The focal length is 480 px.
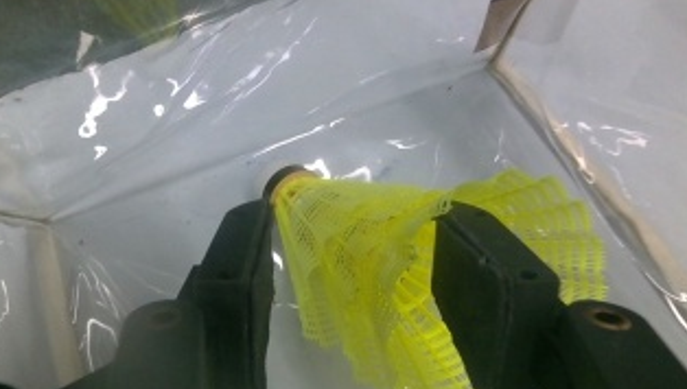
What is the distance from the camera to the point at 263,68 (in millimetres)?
253

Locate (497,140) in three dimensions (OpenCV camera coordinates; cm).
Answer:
(7.6, -2.6, 24.1)

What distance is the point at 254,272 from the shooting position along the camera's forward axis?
77 mm

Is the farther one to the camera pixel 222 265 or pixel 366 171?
pixel 366 171

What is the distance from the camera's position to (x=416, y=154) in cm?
23.5

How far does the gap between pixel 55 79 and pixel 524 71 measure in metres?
0.25

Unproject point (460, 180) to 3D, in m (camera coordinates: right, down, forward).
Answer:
(0.055, -0.007, 0.231)

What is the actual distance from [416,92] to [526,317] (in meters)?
0.19

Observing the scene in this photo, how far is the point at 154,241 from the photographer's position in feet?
0.68

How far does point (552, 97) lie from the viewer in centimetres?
25.2

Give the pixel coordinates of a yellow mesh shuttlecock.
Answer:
(364, 274)

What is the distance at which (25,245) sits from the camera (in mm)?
203

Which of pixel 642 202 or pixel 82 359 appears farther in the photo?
pixel 642 202

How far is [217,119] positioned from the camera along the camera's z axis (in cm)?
23.8

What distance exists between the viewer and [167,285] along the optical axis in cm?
20.0

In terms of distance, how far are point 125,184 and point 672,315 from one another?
248 mm

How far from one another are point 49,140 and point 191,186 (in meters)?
0.08

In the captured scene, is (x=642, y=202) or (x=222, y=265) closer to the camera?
(x=222, y=265)
